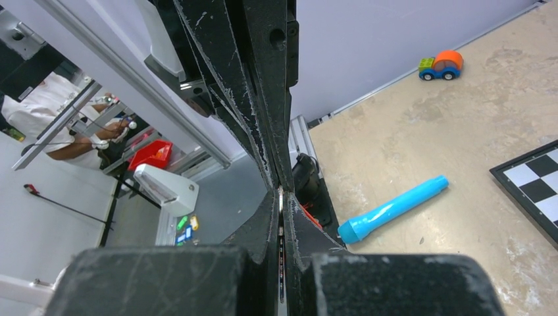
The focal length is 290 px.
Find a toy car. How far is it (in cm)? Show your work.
Position in the image: (440, 67)
Endpoints: (440, 53), (441, 78)
Apparent size = √((441 − 440)² + (78 − 53)²) = 25 px
Physical size ≈ 6.0 cm
Depth = focal length × physical size ÷ apparent size = 290 × 6.0 ÷ 25 = 69.6 cm
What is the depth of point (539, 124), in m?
0.546
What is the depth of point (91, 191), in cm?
274.9
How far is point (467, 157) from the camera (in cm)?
58.0
